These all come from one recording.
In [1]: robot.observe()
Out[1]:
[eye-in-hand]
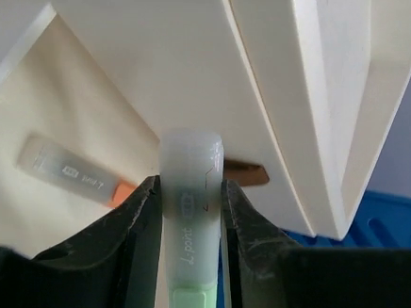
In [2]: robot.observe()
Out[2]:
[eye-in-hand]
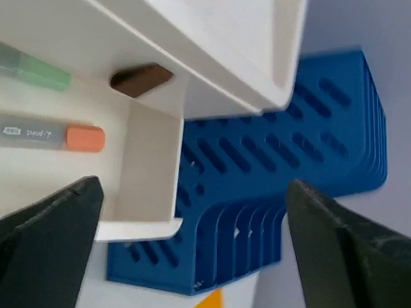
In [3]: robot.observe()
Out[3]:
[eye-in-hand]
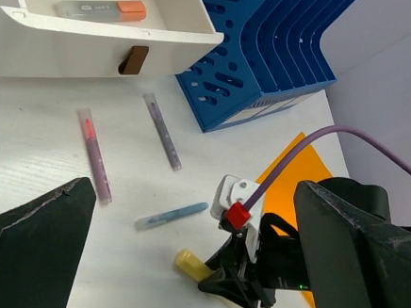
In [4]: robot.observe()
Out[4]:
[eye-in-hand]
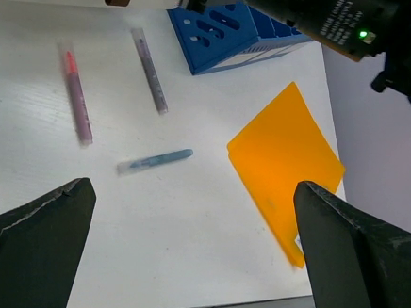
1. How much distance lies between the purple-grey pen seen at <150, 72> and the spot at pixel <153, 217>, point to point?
0.191 metres
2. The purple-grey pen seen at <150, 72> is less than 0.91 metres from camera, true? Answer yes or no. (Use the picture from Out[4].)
Yes
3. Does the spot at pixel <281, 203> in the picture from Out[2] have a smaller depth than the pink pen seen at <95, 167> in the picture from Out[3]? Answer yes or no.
No
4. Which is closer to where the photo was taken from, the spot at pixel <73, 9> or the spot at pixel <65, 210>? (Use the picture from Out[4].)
The spot at pixel <65, 210>
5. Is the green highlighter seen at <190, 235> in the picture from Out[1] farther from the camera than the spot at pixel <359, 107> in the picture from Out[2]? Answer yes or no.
No
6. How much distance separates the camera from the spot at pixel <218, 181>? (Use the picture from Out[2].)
0.409 metres
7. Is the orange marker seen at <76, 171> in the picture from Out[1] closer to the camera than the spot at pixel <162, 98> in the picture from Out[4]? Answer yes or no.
Yes
